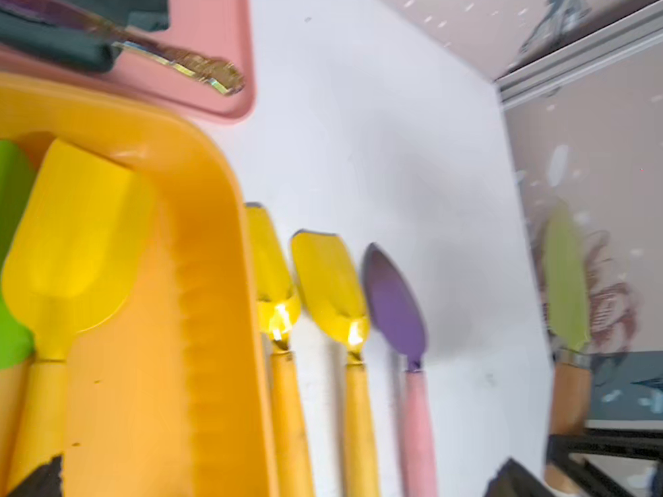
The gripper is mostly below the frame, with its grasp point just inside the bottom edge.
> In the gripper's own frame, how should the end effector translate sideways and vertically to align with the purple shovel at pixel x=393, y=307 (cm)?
9.8 centimeters right, 14.9 centimeters down.
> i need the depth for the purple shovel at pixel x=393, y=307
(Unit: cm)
About 39.2 centimeters.
